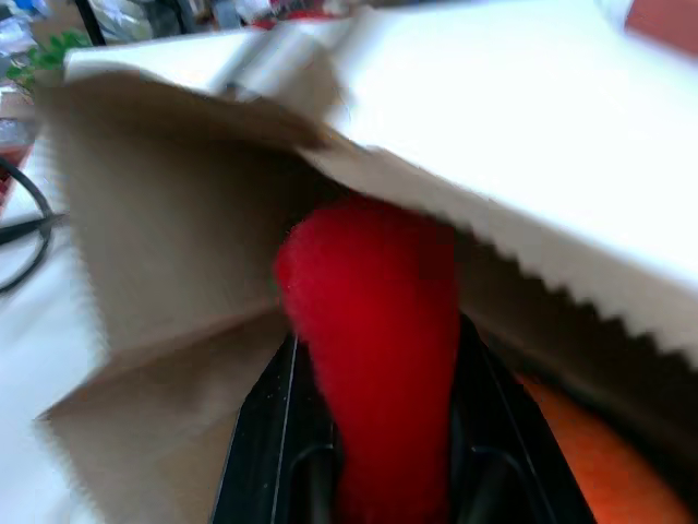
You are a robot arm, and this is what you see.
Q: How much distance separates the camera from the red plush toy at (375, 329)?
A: About 5.8 cm
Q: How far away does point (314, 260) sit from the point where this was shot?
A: About 6.1 cm
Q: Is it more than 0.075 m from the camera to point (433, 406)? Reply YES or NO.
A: NO
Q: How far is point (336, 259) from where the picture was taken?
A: About 6.0 cm
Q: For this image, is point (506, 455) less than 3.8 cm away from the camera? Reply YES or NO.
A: NO
